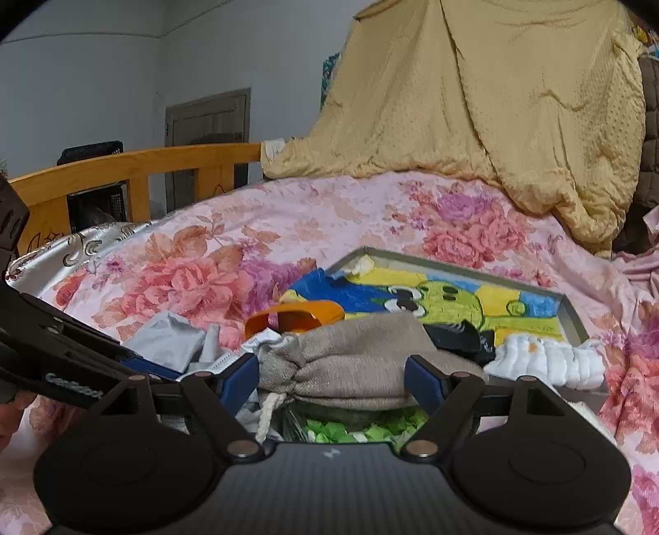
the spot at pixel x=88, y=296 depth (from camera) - 0.26 m
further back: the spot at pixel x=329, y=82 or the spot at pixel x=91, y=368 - the spot at pixel x=329, y=82
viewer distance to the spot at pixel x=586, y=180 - 0.55 m
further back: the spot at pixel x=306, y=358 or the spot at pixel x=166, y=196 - the spot at pixel x=166, y=196
